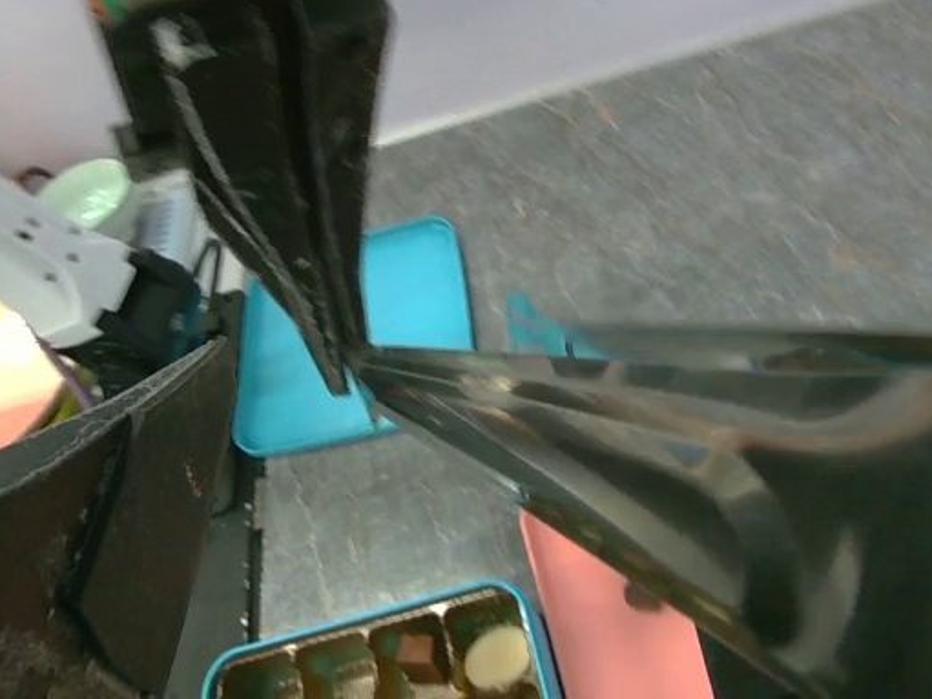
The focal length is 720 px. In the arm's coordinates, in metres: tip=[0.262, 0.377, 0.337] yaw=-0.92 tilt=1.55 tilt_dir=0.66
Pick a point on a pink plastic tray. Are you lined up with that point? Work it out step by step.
Pink plastic tray: at (617, 648)
Spot straight below the gripper: (573, 654)
Offset right in the image: about 0.024 m
Offset up in the image: about 0.002 m
Image right, in the arm's axes = (cos(yaw), sin(yaw)) = (cos(-0.92), sin(-0.92)) = (0.606, -0.796)
Image up, in the arm's axes = (-sin(yaw), cos(yaw)) = (0.796, 0.606)
Move = offset right * image right + offset up * image up = 0.024 * (0.606, -0.796) + 0.002 * (0.796, 0.606) = (0.016, -0.018) m
Goal = tip + move = (0.262, 0.377) + (0.016, -0.018) = (0.278, 0.359) m
Length of the move = sqrt(0.016^2 + (-0.018)^2) = 0.024 m
Lined up (within 0.02 m)? 0.024 >= 0.02, so no
